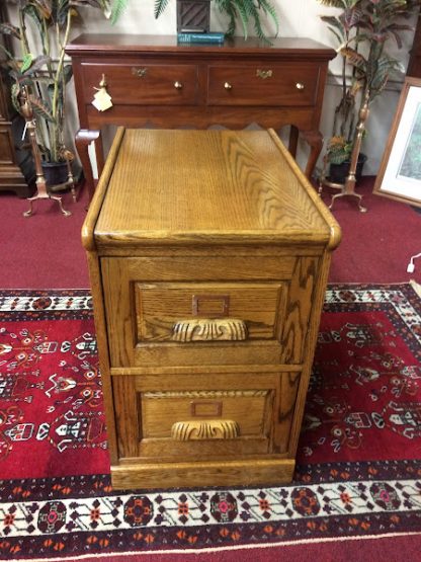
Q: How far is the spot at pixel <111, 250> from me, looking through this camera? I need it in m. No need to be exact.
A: 1.6 m
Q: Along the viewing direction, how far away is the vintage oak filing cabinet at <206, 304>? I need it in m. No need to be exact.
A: 1.7 m
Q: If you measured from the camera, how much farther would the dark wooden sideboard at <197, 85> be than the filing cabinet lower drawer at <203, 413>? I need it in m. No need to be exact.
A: 1.2 m
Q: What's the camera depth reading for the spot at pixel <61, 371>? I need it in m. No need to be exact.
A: 2.3 m
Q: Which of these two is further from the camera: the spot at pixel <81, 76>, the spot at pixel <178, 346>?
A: The spot at pixel <81, 76>
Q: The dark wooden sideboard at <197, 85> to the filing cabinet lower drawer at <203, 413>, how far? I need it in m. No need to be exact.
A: 1.6 m
